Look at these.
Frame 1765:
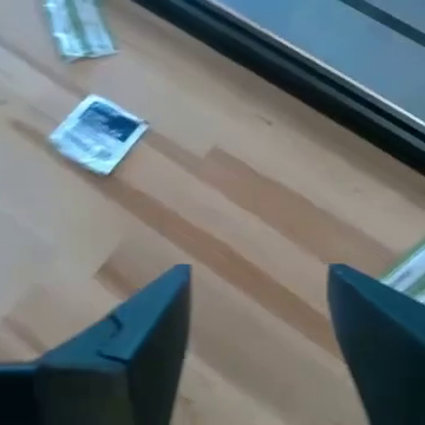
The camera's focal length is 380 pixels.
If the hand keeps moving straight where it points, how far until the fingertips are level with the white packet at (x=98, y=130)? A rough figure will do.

~16 centimetres

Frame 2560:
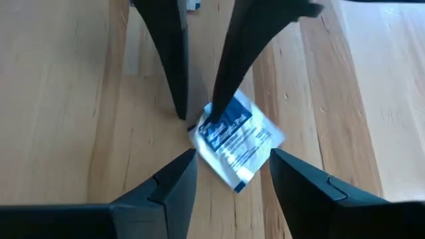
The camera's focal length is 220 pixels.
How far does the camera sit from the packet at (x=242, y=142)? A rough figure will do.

~14 centimetres

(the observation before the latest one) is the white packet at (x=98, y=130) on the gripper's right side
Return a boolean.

false

